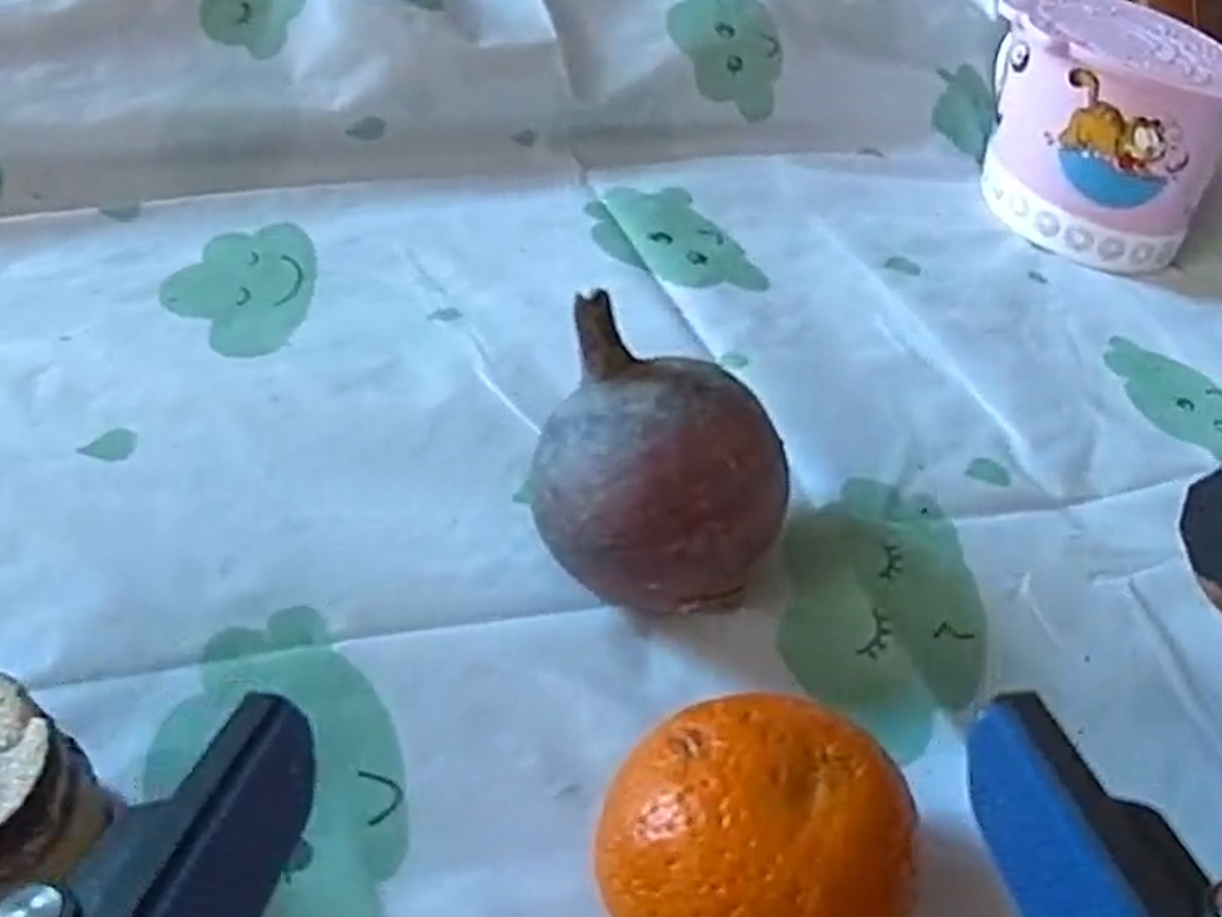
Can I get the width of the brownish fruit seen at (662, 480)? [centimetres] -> Close to 4.5 centimetres.
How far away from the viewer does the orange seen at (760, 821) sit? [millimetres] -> Roughly 120 millimetres from the viewpoint.
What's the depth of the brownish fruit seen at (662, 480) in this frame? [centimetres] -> 16.3 centimetres from the camera.
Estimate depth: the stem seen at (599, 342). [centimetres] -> It's roughly 17.1 centimetres from the lens.
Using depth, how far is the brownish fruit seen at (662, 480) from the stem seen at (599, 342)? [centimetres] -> It's about 2.7 centimetres.
